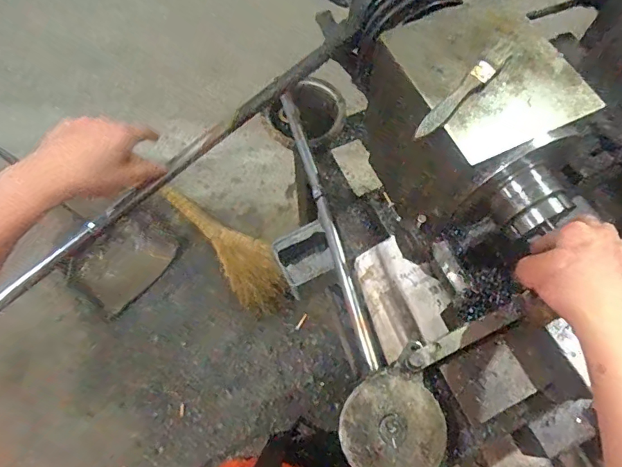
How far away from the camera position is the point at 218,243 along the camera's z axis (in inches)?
57.72

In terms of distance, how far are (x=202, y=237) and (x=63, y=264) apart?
0.407 meters

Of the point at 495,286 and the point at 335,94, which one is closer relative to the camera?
the point at 495,286

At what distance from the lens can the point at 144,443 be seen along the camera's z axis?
4.105 ft

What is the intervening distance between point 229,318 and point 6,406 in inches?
24.88

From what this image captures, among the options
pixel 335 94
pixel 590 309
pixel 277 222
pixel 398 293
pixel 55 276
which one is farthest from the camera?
pixel 277 222

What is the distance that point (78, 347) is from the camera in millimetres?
1350

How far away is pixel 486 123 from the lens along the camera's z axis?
406 millimetres

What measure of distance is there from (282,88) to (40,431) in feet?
4.021

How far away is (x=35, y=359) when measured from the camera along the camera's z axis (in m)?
1.306

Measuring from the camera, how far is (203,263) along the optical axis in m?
1.475

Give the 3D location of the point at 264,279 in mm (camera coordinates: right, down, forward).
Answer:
(-145, 144, 1395)

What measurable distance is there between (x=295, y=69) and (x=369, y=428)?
415 millimetres

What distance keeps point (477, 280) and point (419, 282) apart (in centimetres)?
13.5

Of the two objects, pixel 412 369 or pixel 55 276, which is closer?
pixel 412 369

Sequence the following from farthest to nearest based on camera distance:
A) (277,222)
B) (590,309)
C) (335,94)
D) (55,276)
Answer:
(277,222) → (55,276) → (335,94) → (590,309)

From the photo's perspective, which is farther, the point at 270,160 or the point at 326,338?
the point at 270,160

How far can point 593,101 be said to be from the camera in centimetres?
40.8

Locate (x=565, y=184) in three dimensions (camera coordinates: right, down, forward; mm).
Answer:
(393, -75, 661)

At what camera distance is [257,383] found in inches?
52.80

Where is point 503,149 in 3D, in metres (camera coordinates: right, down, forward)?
(0.176, -0.077, 0.395)

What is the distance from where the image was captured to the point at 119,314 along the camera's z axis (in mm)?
1408

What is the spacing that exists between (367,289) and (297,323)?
2.417 ft
